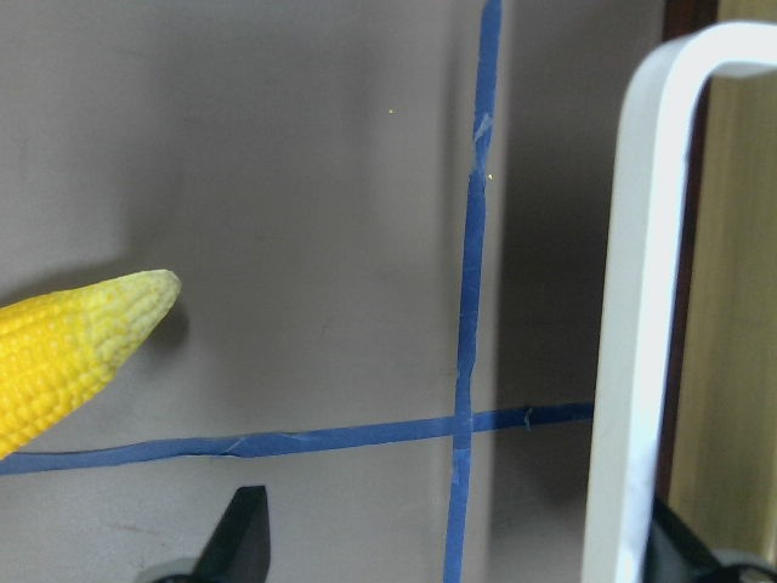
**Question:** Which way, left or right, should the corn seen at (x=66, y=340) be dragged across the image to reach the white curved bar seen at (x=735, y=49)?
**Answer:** right

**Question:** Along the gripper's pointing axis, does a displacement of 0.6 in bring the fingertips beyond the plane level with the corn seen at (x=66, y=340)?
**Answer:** no

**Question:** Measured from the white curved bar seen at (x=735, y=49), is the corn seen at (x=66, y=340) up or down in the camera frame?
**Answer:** down

